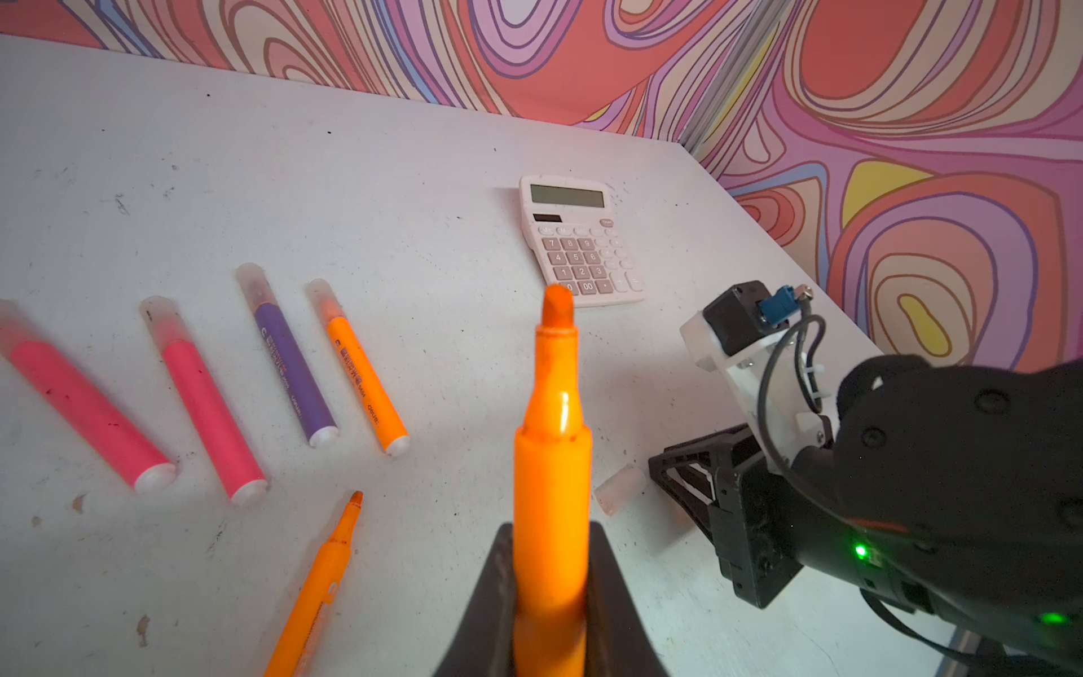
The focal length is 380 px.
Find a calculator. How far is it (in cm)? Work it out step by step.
Pixel: (573, 236)
Opposite edges: (552, 175), (601, 305)
Apparent span = sqrt((601 - 552)**2 + (305 - 175)**2) = 139 px
Physical span ~ 14.8 cm
Distance from the camera = focal length * physical span / apparent span = 380 * 14.8 / 139 = 40.5 cm
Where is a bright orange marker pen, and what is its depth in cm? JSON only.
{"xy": [374, 398], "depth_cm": 23.6}
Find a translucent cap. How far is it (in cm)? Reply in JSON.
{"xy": [250, 273], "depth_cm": 25.9}
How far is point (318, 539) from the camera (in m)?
0.196
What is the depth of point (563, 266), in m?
0.372
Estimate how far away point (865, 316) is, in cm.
61.5
